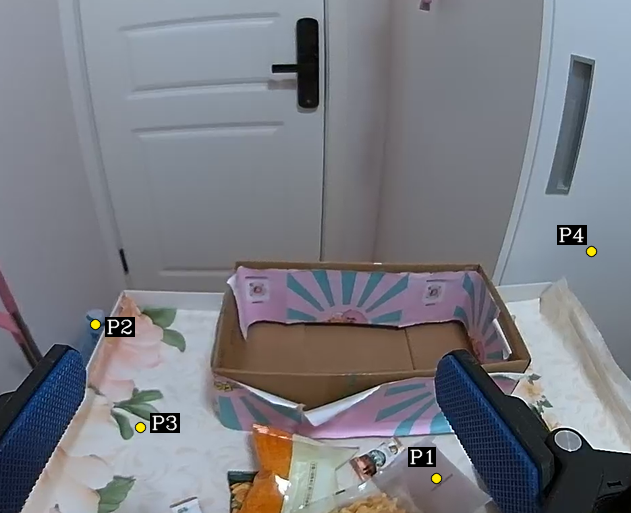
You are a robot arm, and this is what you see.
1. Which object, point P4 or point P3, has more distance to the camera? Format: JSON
{"value": "point P4"}
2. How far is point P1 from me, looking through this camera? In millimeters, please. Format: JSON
{"value_mm": 338}
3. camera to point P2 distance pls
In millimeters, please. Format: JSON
{"value_mm": 895}
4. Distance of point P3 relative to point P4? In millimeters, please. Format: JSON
{"value_mm": 717}
